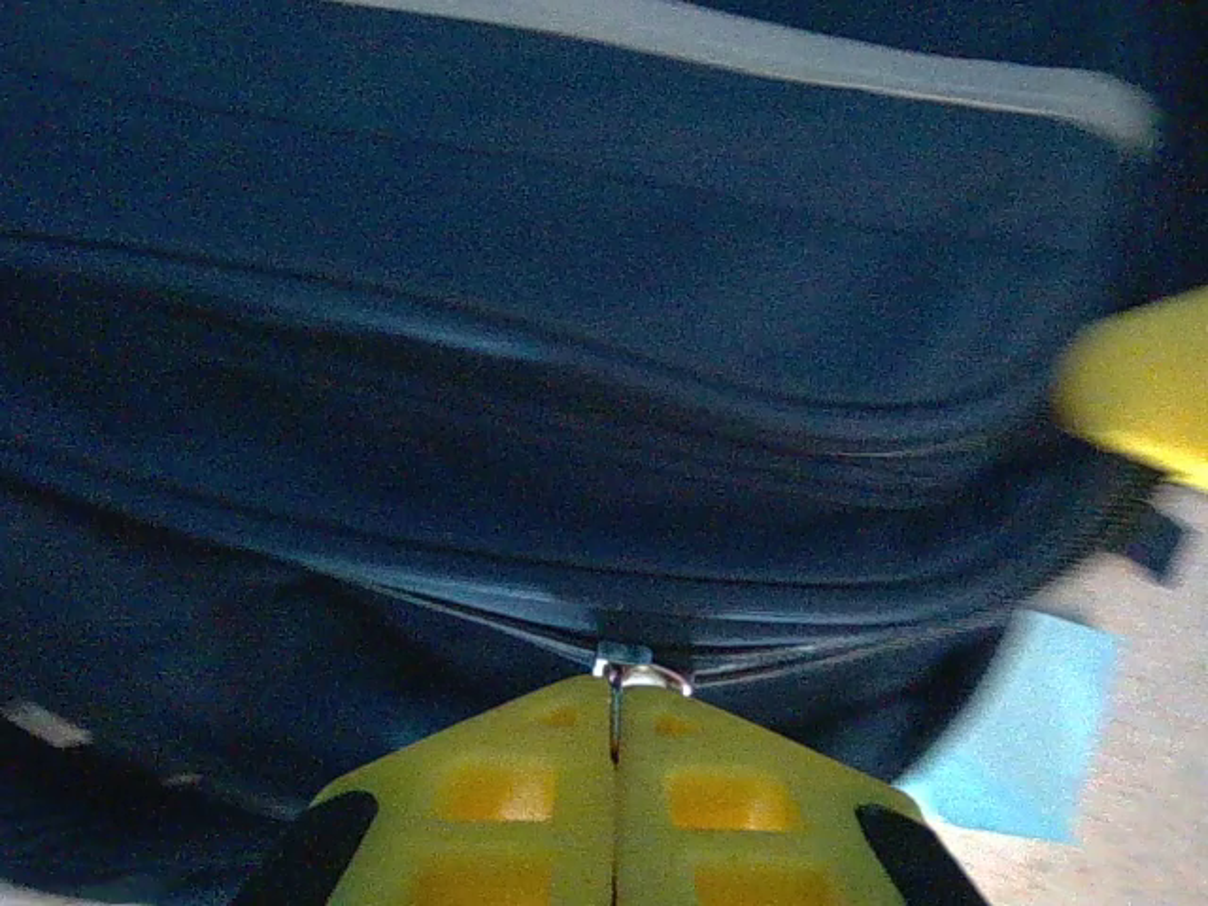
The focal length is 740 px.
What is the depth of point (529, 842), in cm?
5.9
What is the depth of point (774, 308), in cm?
10.7
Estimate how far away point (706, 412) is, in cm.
10.1
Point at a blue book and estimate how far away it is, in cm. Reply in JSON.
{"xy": [1010, 725], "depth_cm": 25.0}
